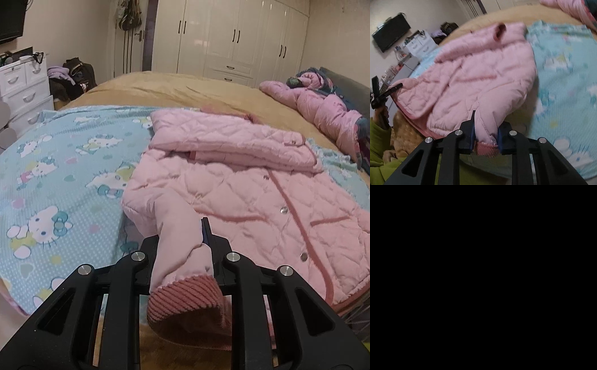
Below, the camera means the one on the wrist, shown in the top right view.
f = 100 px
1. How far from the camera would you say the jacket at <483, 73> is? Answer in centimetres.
27.4 cm.
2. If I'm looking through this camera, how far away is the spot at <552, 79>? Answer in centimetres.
19.8 cm.
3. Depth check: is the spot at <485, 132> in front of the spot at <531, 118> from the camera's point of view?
Yep.
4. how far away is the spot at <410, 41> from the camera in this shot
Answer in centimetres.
122.6 cm.
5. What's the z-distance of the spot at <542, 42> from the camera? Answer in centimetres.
29.8 cm.
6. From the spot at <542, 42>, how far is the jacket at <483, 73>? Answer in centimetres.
27.4 cm.
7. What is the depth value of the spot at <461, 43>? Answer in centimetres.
43.4 cm.
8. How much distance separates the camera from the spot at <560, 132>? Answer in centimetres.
12.7 cm.
